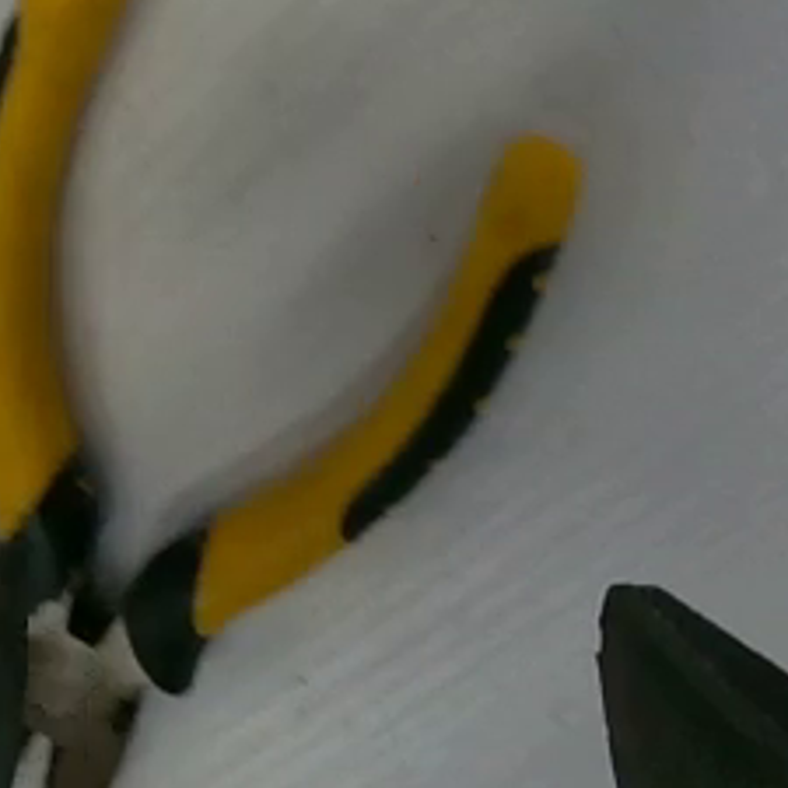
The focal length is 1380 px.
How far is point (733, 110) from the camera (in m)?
0.171
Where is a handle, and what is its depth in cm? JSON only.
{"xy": [295, 523], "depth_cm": 19.3}
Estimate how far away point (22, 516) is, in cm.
19.7
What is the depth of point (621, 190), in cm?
17.7
